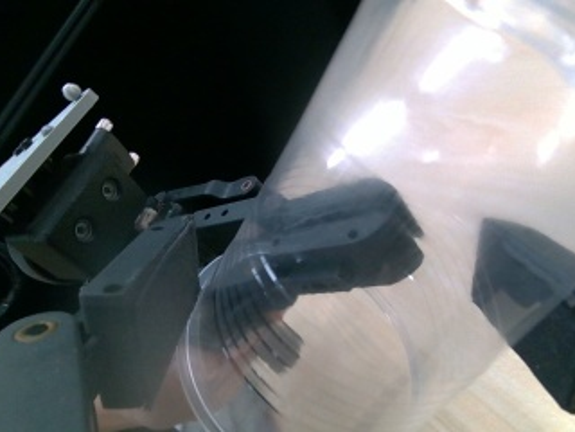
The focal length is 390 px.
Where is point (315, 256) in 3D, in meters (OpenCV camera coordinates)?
(0.007, 0.009, 0.091)

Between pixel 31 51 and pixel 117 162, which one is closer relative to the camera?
pixel 117 162

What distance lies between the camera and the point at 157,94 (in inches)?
41.78

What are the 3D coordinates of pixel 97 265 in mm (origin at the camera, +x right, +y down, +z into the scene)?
(-74, 19, 155)

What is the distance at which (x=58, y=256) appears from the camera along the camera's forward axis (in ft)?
0.475

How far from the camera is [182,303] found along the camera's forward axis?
88mm

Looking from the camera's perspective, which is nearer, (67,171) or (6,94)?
(67,171)

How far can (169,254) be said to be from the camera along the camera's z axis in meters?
0.080

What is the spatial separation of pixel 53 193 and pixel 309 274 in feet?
0.378

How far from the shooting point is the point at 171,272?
81 mm

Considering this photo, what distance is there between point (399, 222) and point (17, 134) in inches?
47.37

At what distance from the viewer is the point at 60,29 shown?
39.39 inches

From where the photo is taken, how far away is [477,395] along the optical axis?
18.3 centimetres

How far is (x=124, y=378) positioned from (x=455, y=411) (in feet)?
0.573

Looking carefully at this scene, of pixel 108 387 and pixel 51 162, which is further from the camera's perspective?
pixel 51 162

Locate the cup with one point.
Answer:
[480,180]

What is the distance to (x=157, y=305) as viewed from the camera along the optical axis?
0.244 ft

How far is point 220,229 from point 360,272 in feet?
0.265
